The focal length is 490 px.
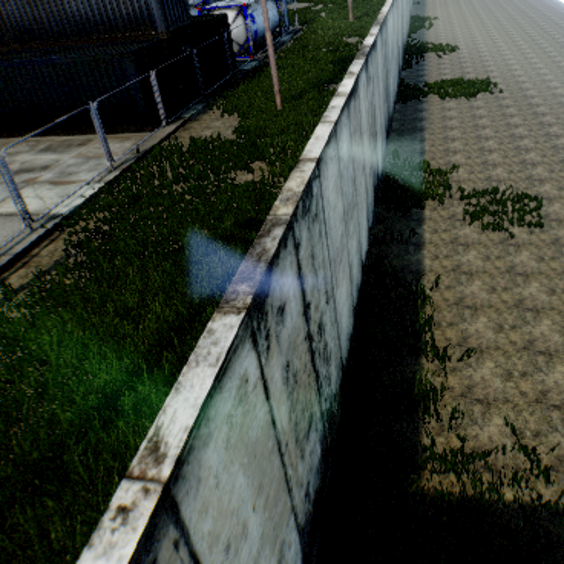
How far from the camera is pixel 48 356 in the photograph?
29.4ft

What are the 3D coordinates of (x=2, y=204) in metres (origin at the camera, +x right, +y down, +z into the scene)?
(-8.06, -2.37, 14.80)

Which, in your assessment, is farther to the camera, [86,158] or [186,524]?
[86,158]

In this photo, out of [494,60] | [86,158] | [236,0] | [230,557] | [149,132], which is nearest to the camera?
[230,557]

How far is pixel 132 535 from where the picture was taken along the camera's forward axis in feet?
7.57

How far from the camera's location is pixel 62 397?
7907mm

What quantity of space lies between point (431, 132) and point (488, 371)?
1010cm

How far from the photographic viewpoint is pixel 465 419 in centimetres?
686

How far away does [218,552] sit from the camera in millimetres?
3131

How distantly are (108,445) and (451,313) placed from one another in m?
5.64

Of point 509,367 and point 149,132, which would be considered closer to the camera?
point 509,367

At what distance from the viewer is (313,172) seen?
16.6 feet

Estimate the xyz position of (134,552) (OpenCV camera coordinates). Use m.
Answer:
(-0.59, 1.08, 2.27)

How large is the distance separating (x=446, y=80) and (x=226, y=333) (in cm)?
1911

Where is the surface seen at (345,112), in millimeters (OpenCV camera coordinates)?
(946, -2507, 6871)

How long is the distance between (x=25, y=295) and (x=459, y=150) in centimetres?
1160

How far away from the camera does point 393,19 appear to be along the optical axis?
15813mm

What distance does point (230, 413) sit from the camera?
319 cm

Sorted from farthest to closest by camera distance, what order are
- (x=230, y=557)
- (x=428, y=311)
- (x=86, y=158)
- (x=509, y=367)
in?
(x=86, y=158)
(x=428, y=311)
(x=509, y=367)
(x=230, y=557)

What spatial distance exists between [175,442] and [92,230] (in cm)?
1144

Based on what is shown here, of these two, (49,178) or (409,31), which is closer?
(49,178)

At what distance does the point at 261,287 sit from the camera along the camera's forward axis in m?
3.63

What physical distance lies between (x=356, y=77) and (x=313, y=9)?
41.1 meters
